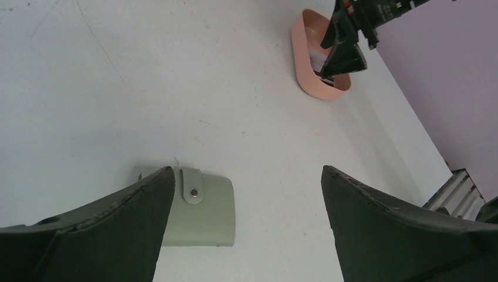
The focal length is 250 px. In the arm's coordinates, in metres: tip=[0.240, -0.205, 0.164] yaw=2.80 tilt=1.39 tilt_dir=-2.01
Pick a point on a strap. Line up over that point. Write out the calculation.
Strap: pixel (191, 174)
Where the gripper would land: (182, 216)
Gap right in the picture: about 0.004 m
Gap up in the picture: about 0.046 m
Picture right, in the arm's axes = (cos(yaw), sin(yaw)) = (cos(2.80), sin(2.80)) = (-0.942, 0.335)
Picture up, in the arm's axes = (-sin(yaw), cos(yaw)) = (-0.335, -0.942)
Move = gap right * picture right + gap up * picture up = 0.004 * (-0.942, 0.335) + 0.046 * (-0.335, -0.942) = (-0.019, -0.042) m
New position = tip + move = (0.240, -0.205) + (-0.019, -0.042) = (0.221, -0.247) m
Distance to move = sqrt((-0.019)^2 + (-0.042)^2) = 0.046 m
Lined up before the move (within 0.02 m)? 0.046 >= 0.02, so no
